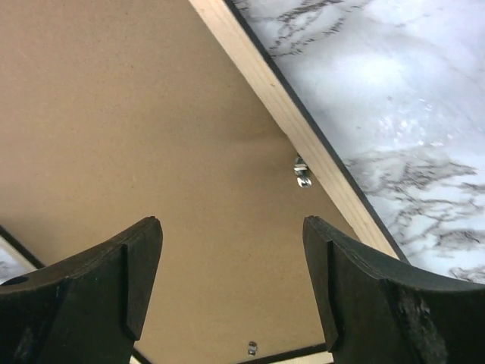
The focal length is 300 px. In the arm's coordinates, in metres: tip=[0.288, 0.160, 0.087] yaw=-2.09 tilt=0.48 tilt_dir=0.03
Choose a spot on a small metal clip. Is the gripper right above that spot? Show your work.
Small metal clip: pixel (300, 167)
Going straight down, the gripper lands at: (259, 173)
Gap right in the image ≈ 0.028 m
Gap up in the image ≈ 0.008 m
Image right, in the arm's axes = (cos(yaw), sin(yaw)) = (cos(-2.09), sin(-2.09)) = (-0.496, -0.868)
Image up, in the arm's axes = (-sin(yaw), cos(yaw)) = (0.868, -0.496)
Move = gap right × image right + gap up × image up = 0.028 × (-0.496, -0.868) + 0.008 × (0.868, -0.496) = (-0.007, -0.028) m
New position = tip + move = (0.288, 0.160) + (-0.007, -0.028) = (0.281, 0.132) m
Length of the move = √((-0.007)² + (-0.028)²) = 0.029 m
Lined up (within 0.02 m)? 0.029 ≥ 0.02, so no
